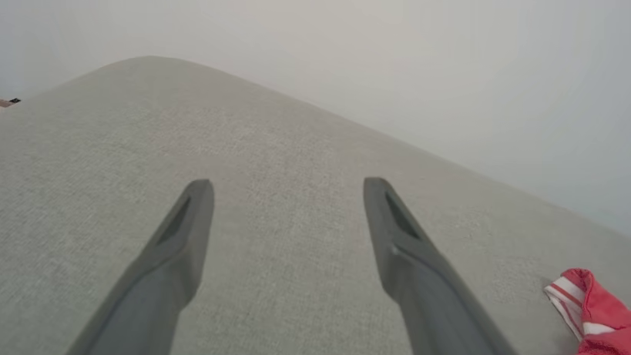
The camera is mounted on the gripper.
- Depth reading at pixel (622, 117)?
- 65.9 cm
- For this image, determine the depth of pixel (102, 125).
- 33.1 cm
- Between pixel (566, 192) and pixel (331, 119), which is nearer the lens?
- pixel (331, 119)
- Give me the range from the camera to pixel (443, 110).
- 70.2 cm
